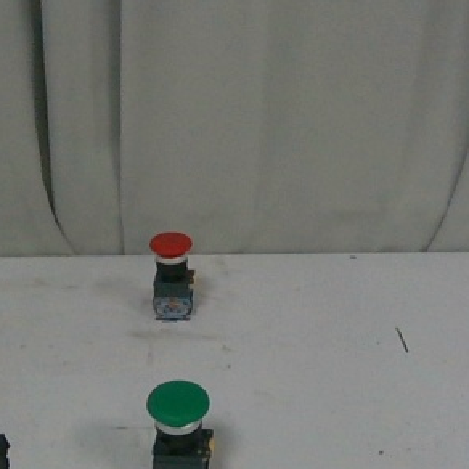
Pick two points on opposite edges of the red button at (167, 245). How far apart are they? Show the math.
Actual span ~ 3.5 cm
Edges: (150, 245), (190, 245)
Apparent span = 190 - 150 = 40 px
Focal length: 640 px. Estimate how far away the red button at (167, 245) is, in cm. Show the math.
Depth = focal length * actual span / apparent span = 640 * 3.5 / 40 = 56.0 cm
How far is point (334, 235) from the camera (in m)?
0.683
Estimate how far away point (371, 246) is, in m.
0.692
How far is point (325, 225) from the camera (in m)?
0.674
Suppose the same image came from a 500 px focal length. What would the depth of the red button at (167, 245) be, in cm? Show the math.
Depth = focal length * actual span / apparent span = 500 * 3.5 / 40 = 43.8 cm
